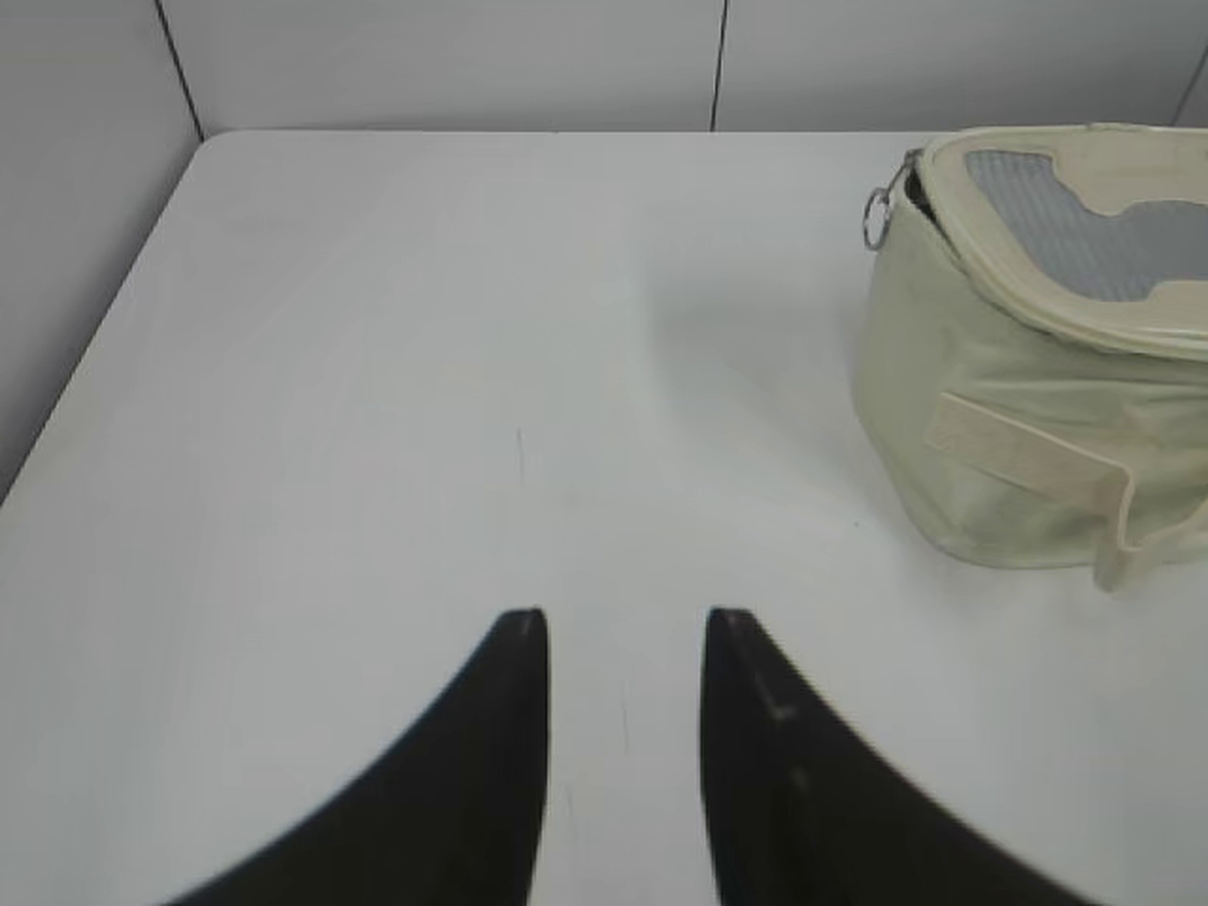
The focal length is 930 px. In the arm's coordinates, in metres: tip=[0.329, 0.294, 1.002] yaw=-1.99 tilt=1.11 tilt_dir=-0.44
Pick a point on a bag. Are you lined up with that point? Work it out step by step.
Bag: at (1020, 418)
Going straight down, the gripper lands: below the image
Gap right in the image ≈ 0.152 m
Gap up in the image ≈ 0.174 m
Image right, in the arm's axes = (cos(yaw), sin(yaw)) = (cos(-1.99), sin(-1.99)) = (-0.407, -0.913)
Image up, in the arm's axes = (-sin(yaw), cos(yaw)) = (0.913, -0.407)
Move = gap right × image right + gap up × image up = 0.152 × (-0.407, -0.913) + 0.174 × (0.913, -0.407) = (0.097, -0.210) m
New position = tip + move = (0.329, 0.294) + (0.097, -0.210) = (0.426, 0.084) m
Length of the move = √(0.097² + (-0.210)²) = 0.231 m
Lined up (within 0.02 m)? 0.231 ≥ 0.02, so no
